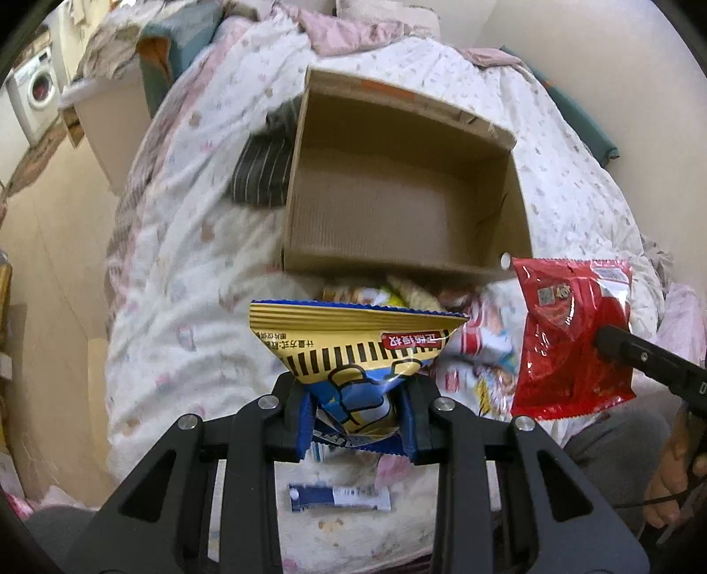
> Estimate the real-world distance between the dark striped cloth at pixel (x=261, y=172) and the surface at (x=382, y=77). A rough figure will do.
Roughly 0.49 meters.
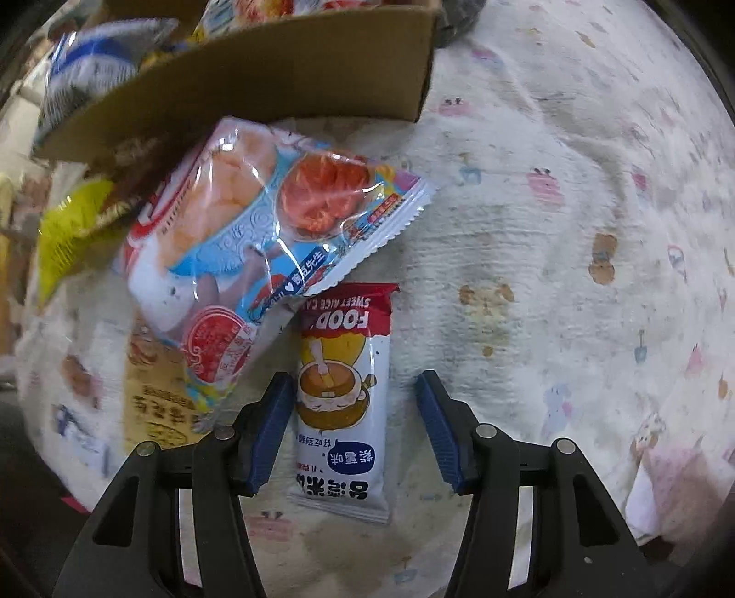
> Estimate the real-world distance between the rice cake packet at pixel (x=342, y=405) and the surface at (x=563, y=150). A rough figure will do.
Roughly 0.18 meters.
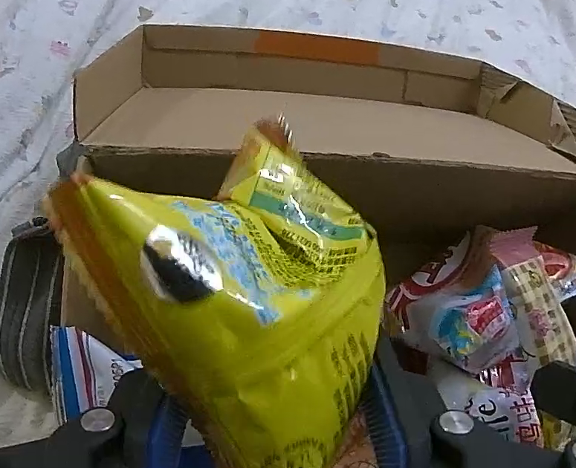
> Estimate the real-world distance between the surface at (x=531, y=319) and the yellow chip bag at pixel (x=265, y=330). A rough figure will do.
Roughly 0.12 meters.
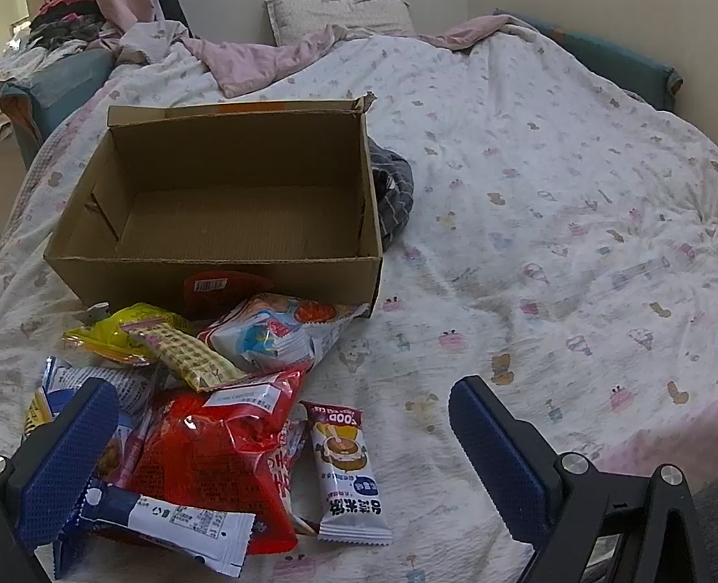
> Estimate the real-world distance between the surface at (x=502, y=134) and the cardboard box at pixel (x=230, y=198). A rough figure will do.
Roughly 0.47 meters.
